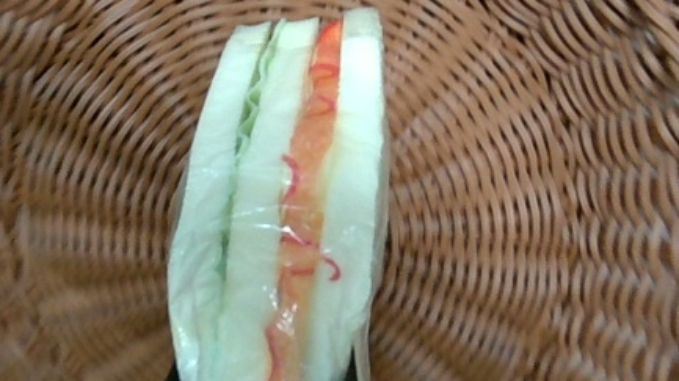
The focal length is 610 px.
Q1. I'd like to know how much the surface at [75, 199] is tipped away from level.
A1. approx. 4 deg

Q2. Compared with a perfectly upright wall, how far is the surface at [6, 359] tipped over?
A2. approx. 40 deg

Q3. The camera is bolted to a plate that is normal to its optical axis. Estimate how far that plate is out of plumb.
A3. approx. 80 deg

